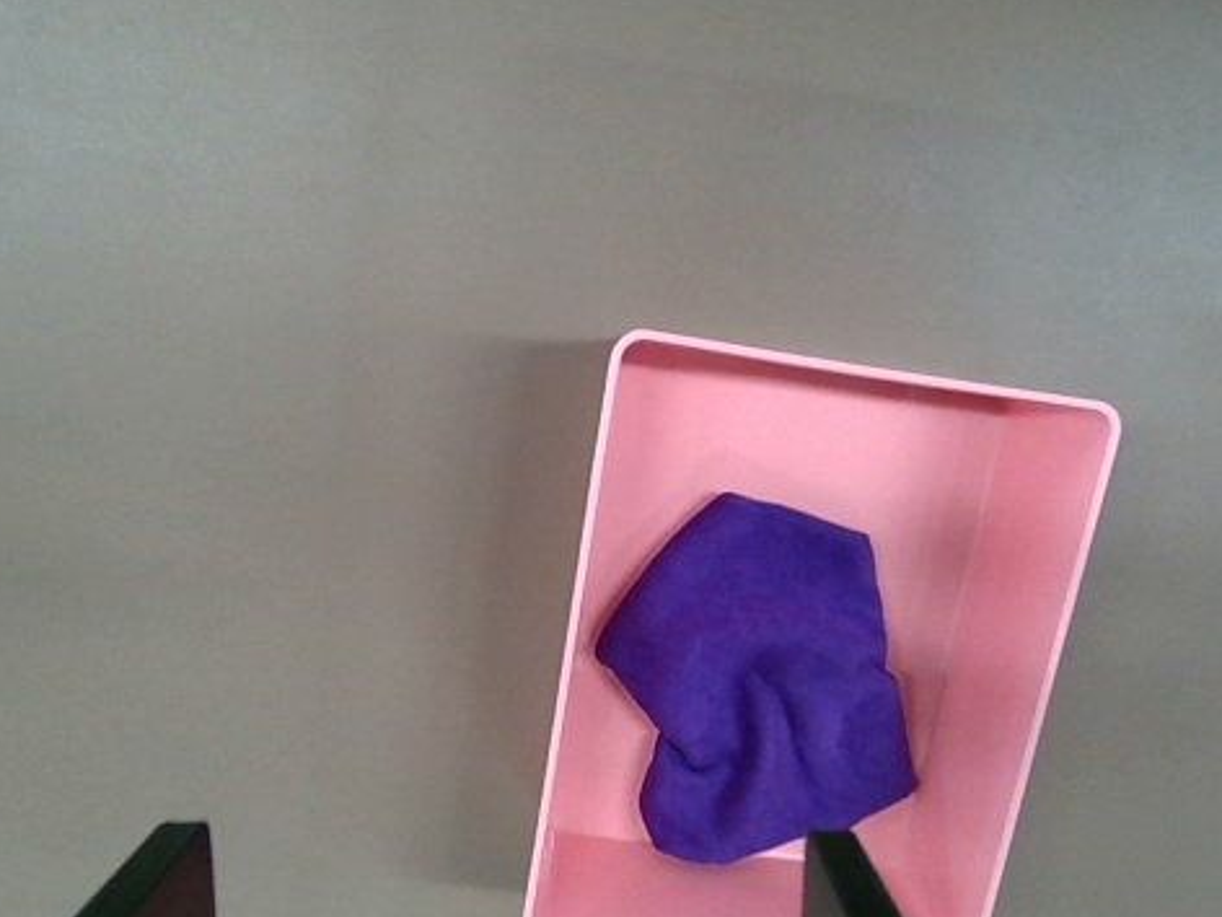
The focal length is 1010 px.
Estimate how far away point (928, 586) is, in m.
0.59
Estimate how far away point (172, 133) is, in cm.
52.3
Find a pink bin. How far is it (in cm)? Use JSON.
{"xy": [974, 483], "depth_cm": 57.3}
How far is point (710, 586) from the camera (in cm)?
56.6
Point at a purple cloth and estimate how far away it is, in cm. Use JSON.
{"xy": [744, 638], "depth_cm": 56.5}
